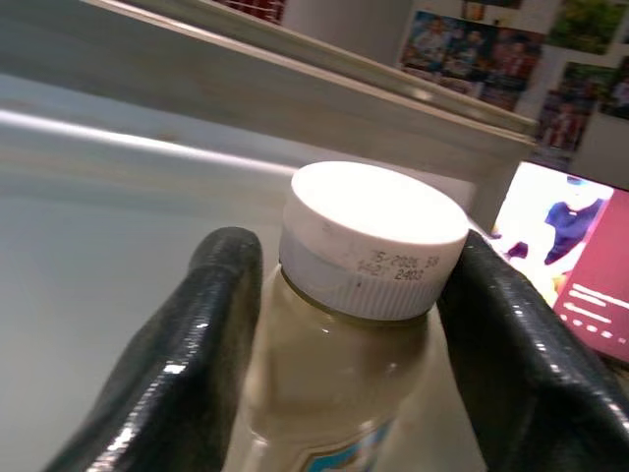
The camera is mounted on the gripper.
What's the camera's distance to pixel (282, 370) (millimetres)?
Approximately 86 mm.
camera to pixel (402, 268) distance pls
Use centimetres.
Approximately 7.3 cm.
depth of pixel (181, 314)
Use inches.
Approximately 2.5 in.
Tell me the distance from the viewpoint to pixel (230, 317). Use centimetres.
Approximately 6.7 cm.
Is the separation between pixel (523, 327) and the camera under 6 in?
Yes.
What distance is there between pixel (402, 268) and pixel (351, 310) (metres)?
Approximately 0.013 m.
